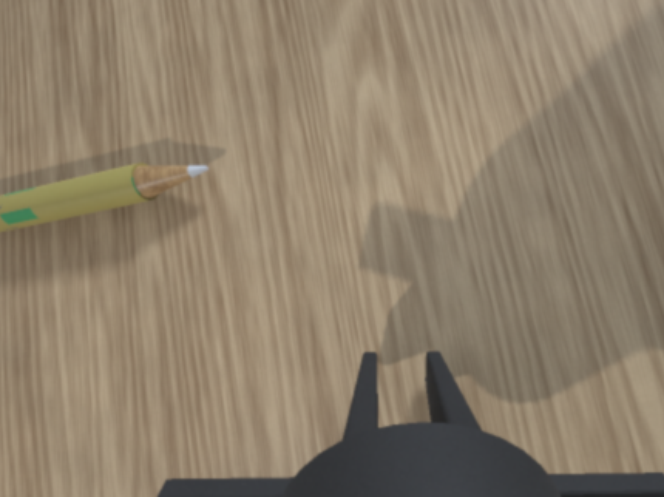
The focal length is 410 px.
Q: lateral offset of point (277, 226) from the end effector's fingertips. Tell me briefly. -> About 5.6 cm to the left.
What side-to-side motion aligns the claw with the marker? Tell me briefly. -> 15.9 cm to the left, approximately.
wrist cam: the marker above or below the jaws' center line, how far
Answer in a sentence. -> You need 5.5 cm up.
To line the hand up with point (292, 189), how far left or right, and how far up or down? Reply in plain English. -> Needs 4.9 cm to the left and 6.1 cm up to point at point (292, 189).
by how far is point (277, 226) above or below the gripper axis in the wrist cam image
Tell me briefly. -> Roughly 4.5 cm up.
